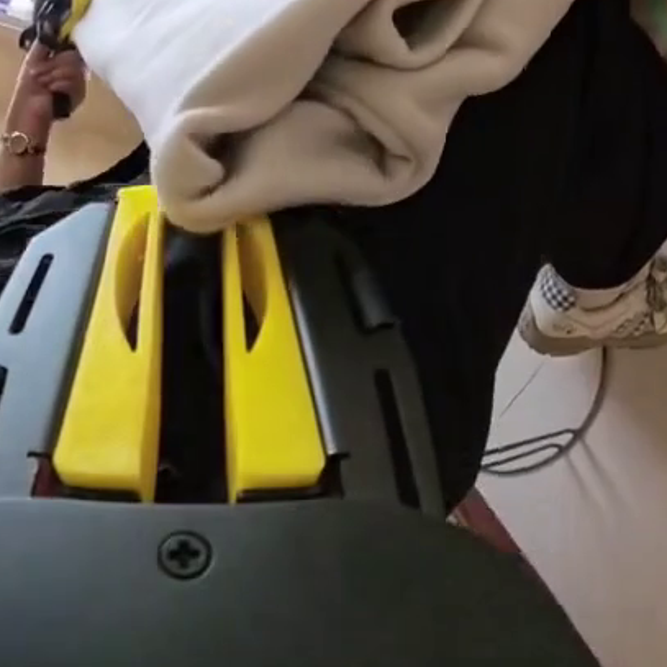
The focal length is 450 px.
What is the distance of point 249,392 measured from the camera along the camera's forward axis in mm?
76

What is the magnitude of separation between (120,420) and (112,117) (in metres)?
1.785

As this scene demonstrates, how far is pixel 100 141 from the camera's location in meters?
1.468

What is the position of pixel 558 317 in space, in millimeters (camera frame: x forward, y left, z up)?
(588, -294, 6)

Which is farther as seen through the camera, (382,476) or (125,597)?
(382,476)

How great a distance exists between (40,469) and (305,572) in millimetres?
40

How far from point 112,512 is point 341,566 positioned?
1.12 inches

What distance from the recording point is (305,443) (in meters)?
0.073

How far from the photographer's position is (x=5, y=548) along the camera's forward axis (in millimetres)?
44

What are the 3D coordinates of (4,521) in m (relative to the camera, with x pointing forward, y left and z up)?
(0.046, 0.037, -0.026)

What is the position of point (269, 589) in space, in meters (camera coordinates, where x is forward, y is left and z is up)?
(0.052, 0.005, -0.030)

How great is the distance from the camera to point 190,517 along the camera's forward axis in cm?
5.4

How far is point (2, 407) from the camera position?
0.060 m

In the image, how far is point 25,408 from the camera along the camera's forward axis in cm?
6.1

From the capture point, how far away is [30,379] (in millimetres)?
64

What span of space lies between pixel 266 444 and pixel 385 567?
0.084ft

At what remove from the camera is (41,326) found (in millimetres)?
71
